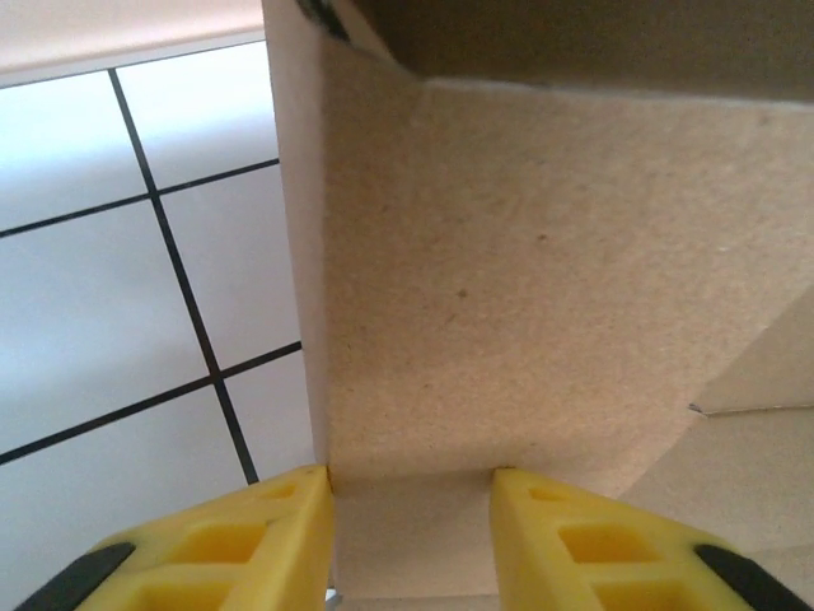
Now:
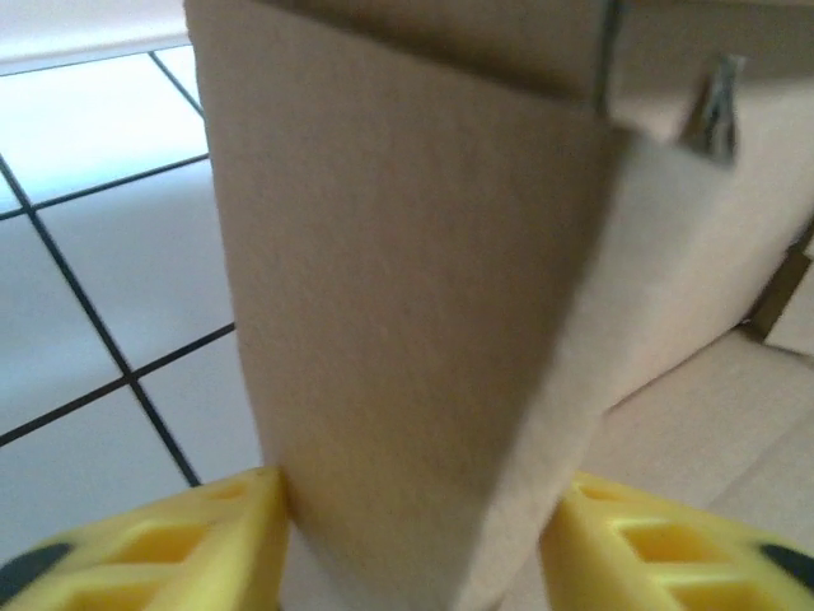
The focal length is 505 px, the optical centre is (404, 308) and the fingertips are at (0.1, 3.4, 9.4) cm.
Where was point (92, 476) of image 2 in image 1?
[168, 472]
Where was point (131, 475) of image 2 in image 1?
[202, 477]
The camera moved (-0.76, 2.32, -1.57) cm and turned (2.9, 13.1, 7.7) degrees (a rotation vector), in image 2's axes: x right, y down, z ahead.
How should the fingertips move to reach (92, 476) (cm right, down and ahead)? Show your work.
Same point in image 1: (168, 472)
Lens distortion: small
Corrected for the turn = (168, 472) rotated by (-2.9, -13.1, -7.7) degrees = (32, 572)
Disparity in y = 572 - 476 = 96 px
Pixels from centre = 572 - 308 = 264 px
Depth = (focal length * move down - pixels from centre * move ahead) / disparity = (505 * 2.32 - 264 * (-1.57)) / 96 = (1171.6 - (-414.48)) / 96 = 1586.08 / 96 = 16.5 cm
Right of the camera: about -10.3 cm
Down from the camera: about 5.6 cm
From the fingertips = (right, down, depth) - fingertips = (-10.3, 5.6, 16.5) - (0.1, 3.4, 9.4) = (-10.4, 2.2, 7.1) cm
If I closed now, would that point be between the fingertips? no
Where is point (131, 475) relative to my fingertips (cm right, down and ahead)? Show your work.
Same point in image 1: (202, 477)
Lens distortion: small
Corrected for the turn = (202, 477) rotated by (-2.9, -13.1, -7.7) degrees = (77, 568)
Disparity in y = 568 - 475 = 93 px
Pixels from centre = 568 - 308 = 260 px
Depth = (focal length * move down - pixels from centre * move ahead) / disparity = (505 * 2.32 - 260 * (-1.57)) / 93 = (1171.6 - (-408.2)) / 93 = 1579.8 / 93 = 17.0 cm
Right of the camera = (x - centre x) * depth / focal length = (131 - 404) * 17.0 / 505 = -9.2 cm
Down from the camera = (y - centre y) * depth / focal length = (475 - 308) * 17.0 / 505 = 5.6 cm
From the fingertips = (right, down, depth) - fingertips = (-9.2, 5.6, 17.0) - (0.1, 3.4, 9.4) = (-9.3, 2.2, 7.6) cm
If I closed now, would that point be between the fingertips? no
